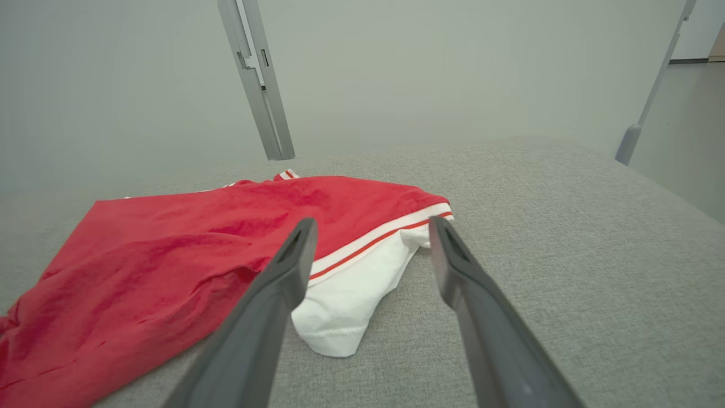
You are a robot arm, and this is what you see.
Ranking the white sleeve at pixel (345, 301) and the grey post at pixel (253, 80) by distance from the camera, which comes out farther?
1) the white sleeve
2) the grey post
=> 2) the grey post
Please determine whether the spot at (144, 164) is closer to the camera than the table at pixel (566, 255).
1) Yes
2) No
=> 2) No
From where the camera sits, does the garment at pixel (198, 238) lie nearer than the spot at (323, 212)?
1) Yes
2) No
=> 1) Yes
